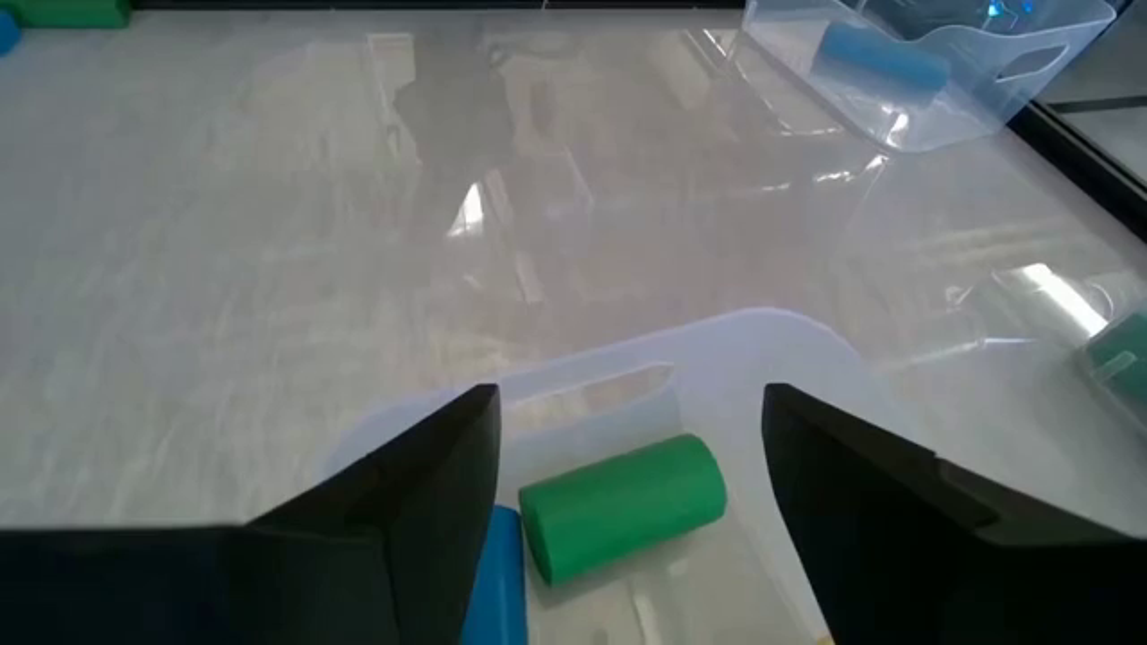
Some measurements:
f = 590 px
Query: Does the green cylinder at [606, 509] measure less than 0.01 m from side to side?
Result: No
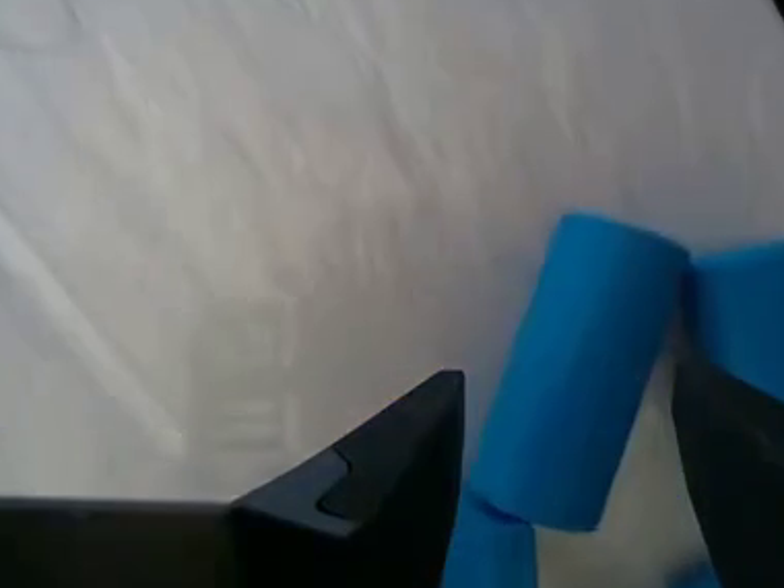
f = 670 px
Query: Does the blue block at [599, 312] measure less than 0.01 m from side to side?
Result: No
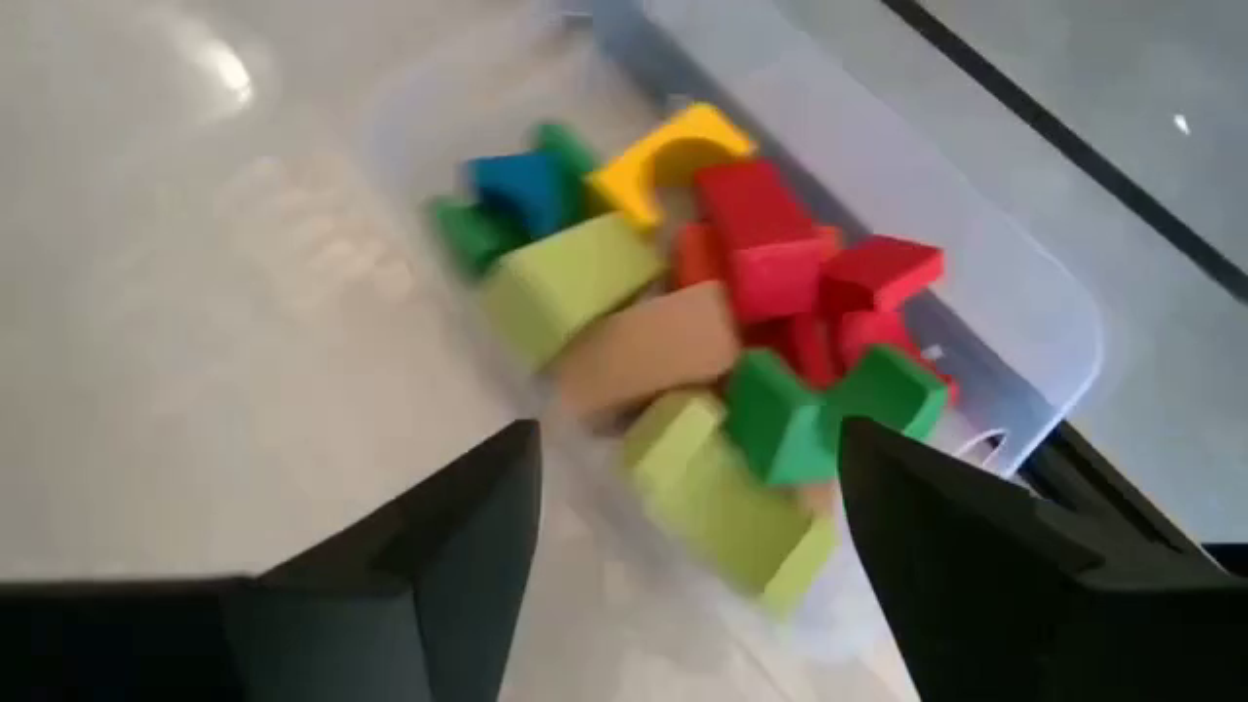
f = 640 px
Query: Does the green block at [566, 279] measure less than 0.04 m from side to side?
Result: Yes
